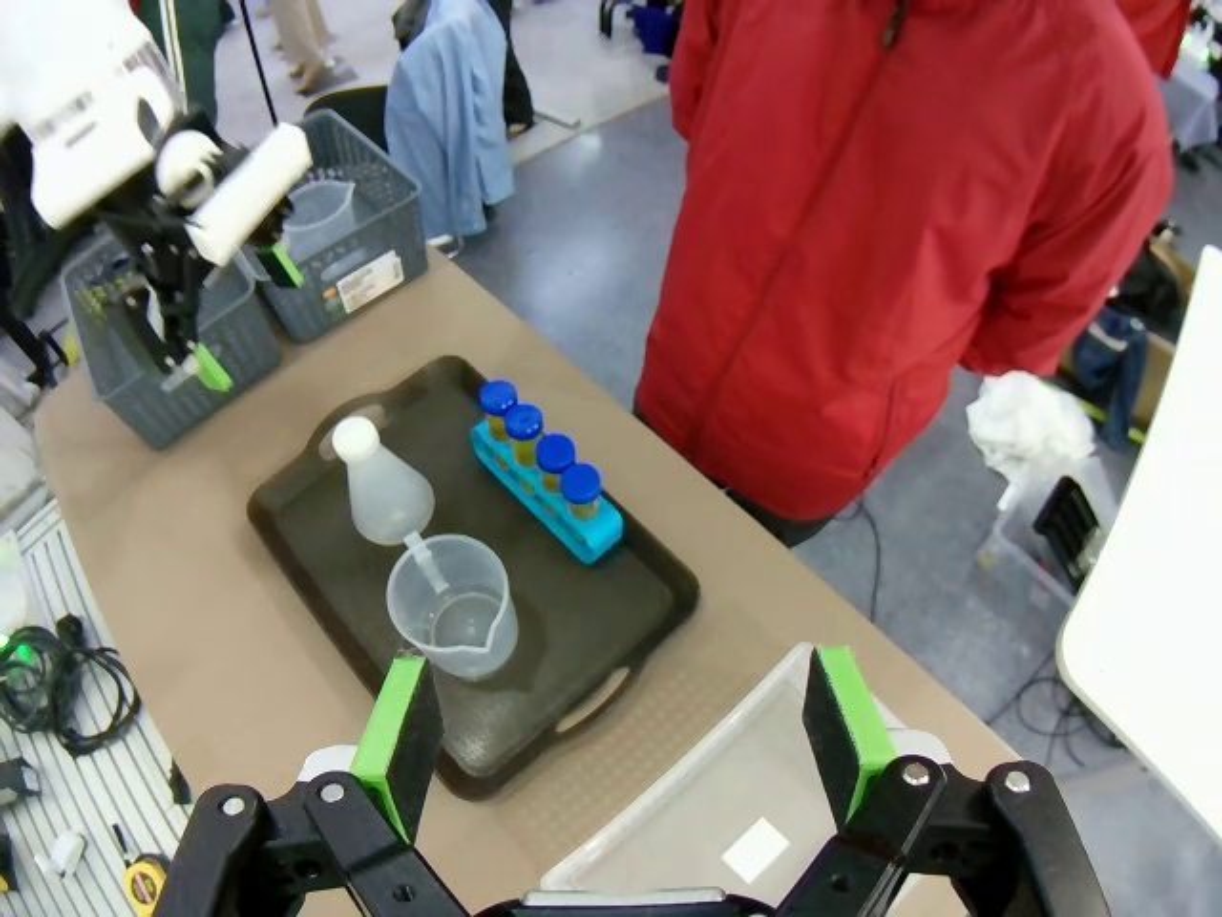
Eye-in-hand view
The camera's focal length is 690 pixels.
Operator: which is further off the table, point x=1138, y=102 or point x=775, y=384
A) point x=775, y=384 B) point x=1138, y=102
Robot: B) point x=1138, y=102
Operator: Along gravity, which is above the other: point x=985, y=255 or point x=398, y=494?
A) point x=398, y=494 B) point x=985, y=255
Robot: B) point x=985, y=255
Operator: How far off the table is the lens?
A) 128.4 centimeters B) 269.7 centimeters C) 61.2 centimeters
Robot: C) 61.2 centimeters
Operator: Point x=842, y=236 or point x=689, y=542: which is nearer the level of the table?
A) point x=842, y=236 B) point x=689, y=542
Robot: B) point x=689, y=542
